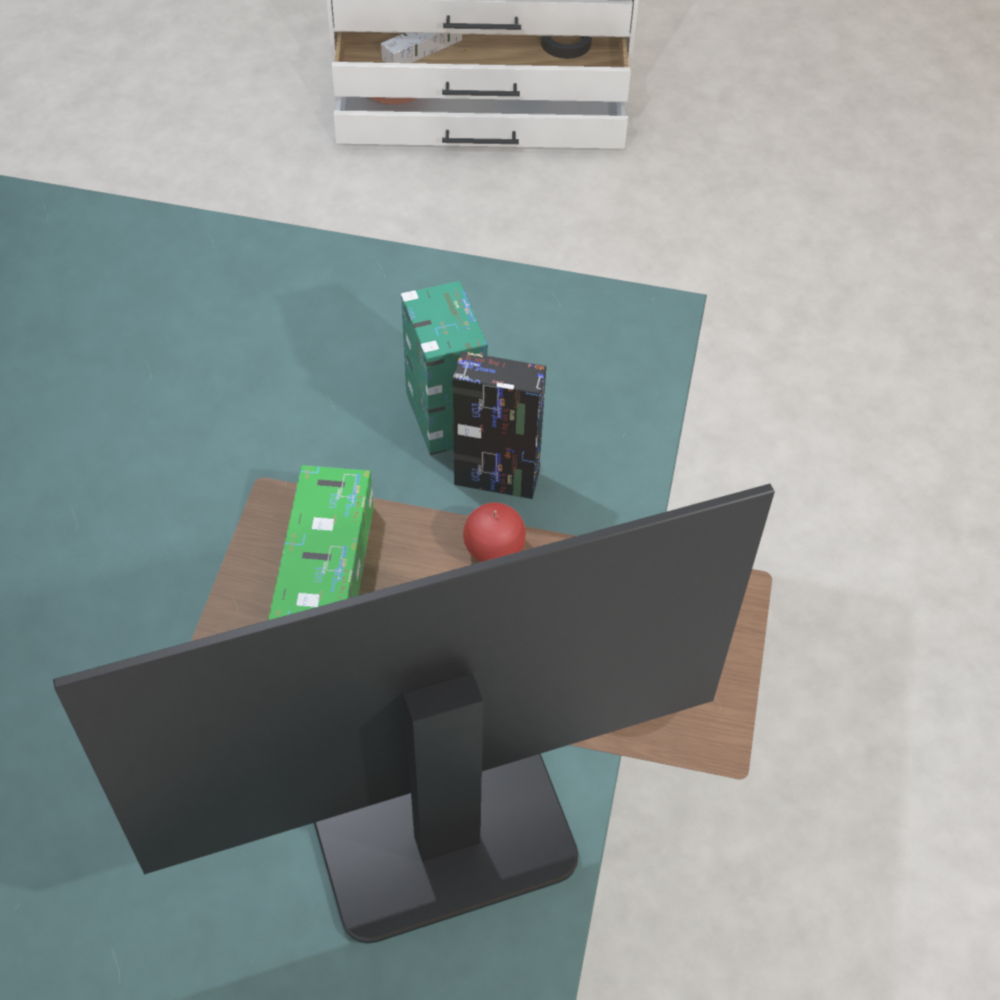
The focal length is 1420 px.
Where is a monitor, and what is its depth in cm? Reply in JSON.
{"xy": [416, 713], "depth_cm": 105.7}
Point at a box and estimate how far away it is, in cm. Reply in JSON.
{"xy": [497, 424], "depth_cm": 143.5}
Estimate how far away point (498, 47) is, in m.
3.022
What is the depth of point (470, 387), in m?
1.398
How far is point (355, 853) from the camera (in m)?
1.274
